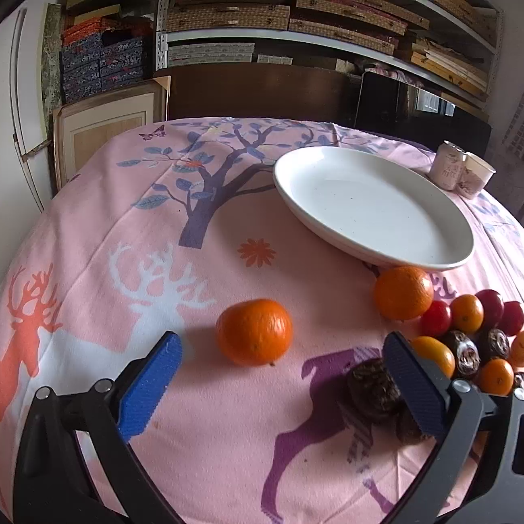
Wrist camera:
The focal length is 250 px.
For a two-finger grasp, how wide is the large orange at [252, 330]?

4.3 cm

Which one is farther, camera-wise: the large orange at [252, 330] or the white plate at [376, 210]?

the white plate

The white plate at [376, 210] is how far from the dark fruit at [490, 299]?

17.1 cm

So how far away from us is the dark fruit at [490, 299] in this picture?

16.9 cm

